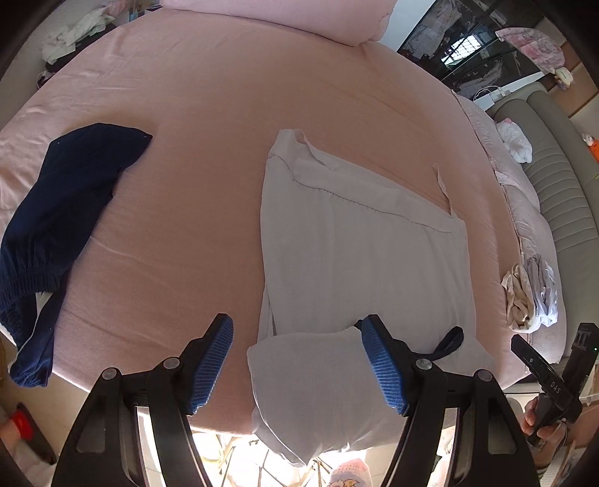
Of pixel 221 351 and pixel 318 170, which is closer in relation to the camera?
pixel 221 351

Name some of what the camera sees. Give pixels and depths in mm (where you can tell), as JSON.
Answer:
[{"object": "white garment", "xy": [359, 254], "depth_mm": 260}, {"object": "grey headboard", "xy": [561, 194]}, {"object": "navy garment", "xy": [63, 209]}, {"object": "pink bed sheet", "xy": [209, 93], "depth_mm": 279}]

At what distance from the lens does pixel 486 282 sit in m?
0.35

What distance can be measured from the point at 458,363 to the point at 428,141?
479mm

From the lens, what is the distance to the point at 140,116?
23.0 cm

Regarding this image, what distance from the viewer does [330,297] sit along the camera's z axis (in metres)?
0.23

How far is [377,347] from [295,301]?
13.2 centimetres

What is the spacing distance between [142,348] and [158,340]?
19 millimetres

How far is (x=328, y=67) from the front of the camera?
1.366 feet

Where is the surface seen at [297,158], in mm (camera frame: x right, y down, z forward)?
(2, -126, 279)

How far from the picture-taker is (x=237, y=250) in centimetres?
22.1

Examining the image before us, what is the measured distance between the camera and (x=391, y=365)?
2.93 inches

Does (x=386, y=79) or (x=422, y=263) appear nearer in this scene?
(x=422, y=263)

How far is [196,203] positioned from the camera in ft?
0.73

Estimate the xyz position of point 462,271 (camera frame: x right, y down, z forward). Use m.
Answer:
(0.283, 0.025, 0.318)

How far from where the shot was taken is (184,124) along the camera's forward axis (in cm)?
24.7

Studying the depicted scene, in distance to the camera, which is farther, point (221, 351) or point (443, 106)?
point (443, 106)

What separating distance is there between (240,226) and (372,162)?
23.5cm
